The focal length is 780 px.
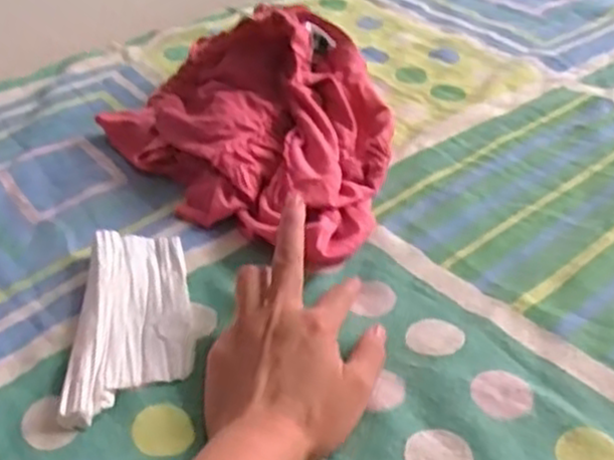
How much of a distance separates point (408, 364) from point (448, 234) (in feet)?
0.468

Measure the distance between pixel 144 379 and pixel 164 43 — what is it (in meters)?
0.498

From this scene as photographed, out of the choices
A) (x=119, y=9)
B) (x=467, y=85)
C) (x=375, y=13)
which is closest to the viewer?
(x=467, y=85)

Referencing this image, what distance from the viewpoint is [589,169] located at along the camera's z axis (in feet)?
2.077

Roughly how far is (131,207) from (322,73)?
0.629 feet

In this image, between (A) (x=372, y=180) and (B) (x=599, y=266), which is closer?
(B) (x=599, y=266)

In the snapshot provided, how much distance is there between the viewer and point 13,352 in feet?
1.580

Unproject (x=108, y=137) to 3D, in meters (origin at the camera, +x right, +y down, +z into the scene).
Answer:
(-0.175, -0.082, 0.686)

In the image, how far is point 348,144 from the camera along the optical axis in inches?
24.59

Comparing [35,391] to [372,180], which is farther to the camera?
[372,180]

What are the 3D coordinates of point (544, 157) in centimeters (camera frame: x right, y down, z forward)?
(19.7, -6.0, 65.4)

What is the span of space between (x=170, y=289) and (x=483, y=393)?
0.212 m

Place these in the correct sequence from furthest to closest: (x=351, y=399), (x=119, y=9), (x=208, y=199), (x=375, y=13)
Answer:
(x=119, y=9) → (x=375, y=13) → (x=208, y=199) → (x=351, y=399)

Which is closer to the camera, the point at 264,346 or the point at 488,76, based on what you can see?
the point at 264,346

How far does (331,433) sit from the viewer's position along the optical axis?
1.362ft

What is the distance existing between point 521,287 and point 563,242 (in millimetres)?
62

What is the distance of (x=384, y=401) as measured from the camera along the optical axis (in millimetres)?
441

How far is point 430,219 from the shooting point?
23.12 inches

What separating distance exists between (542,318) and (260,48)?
0.326 m

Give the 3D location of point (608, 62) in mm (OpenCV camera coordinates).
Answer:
(307, -170, 806)

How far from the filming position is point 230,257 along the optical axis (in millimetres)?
559

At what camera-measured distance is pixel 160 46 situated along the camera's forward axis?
852 millimetres

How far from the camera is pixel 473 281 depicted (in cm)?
52.4
